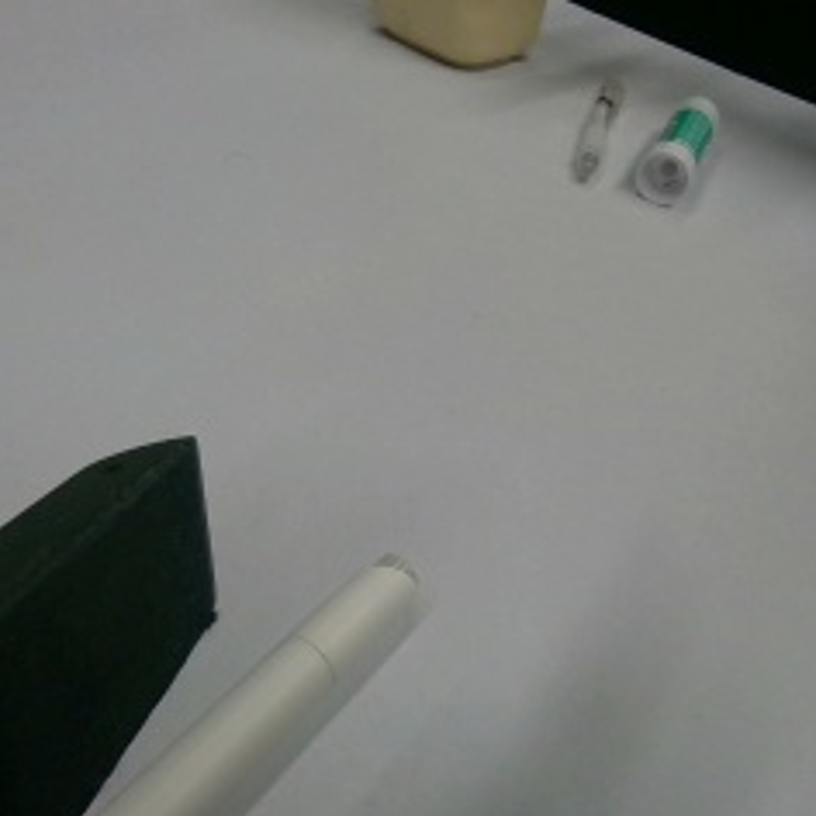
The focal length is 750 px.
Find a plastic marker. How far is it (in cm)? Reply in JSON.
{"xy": [278, 703], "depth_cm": 14.1}
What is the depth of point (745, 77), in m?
0.558
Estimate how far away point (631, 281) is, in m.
0.291
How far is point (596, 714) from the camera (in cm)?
15.6
